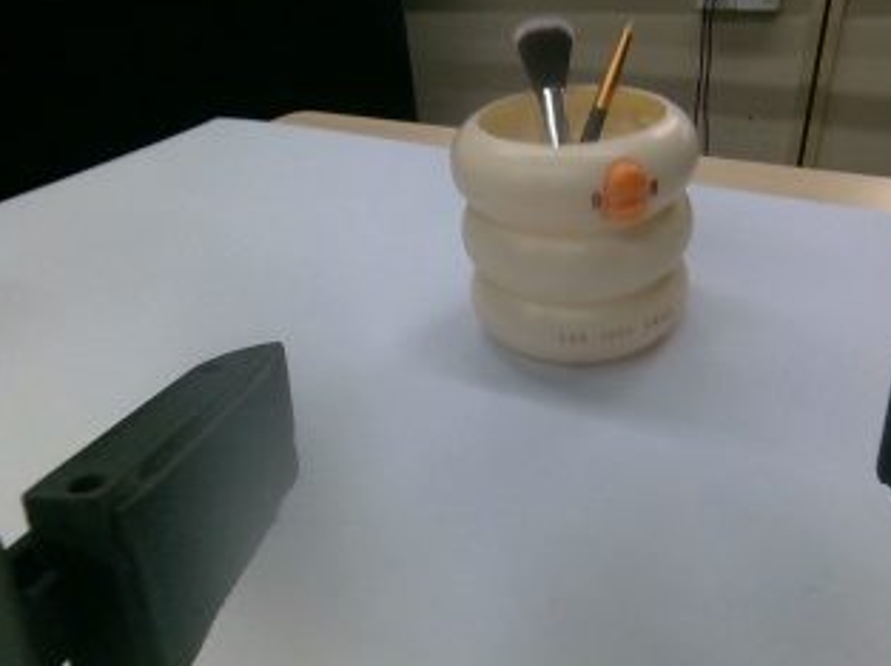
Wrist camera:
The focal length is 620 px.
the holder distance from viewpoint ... 232 mm
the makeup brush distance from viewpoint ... 272 mm
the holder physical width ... 97 mm
